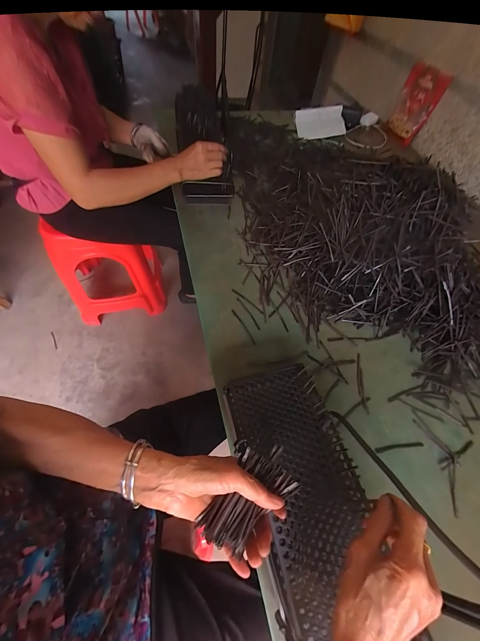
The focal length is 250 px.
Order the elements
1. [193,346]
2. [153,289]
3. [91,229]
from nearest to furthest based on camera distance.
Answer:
[91,229], [153,289], [193,346]

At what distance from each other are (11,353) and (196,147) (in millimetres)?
1232

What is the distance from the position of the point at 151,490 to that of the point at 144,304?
103.0 cm

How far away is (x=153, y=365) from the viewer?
113.3 centimetres

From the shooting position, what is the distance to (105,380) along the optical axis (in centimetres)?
108.6

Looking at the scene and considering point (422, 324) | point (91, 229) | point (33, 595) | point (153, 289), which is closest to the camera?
point (33, 595)

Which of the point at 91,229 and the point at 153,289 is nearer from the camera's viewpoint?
the point at 91,229

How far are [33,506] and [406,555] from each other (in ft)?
1.214

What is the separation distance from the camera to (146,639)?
1.128ft

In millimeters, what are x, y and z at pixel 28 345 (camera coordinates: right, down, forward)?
(-988, 115, 1180)

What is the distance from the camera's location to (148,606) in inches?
14.28

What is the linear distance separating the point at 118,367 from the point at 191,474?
972mm

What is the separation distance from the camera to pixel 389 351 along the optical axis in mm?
569

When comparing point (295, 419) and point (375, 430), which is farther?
point (375, 430)

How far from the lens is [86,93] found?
74.0 centimetres

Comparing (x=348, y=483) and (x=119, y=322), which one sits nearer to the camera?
(x=348, y=483)

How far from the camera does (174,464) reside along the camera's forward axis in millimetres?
274

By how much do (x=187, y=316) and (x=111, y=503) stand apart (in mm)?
958

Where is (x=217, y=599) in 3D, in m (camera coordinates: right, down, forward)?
(-0.037, 0.447, 0.404)

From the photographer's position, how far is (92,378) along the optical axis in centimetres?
107.7

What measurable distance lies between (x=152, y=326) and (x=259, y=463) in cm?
107.8

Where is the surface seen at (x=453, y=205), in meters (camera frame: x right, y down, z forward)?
(0.453, -0.243, 0.535)

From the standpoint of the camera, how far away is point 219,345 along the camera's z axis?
54.6cm
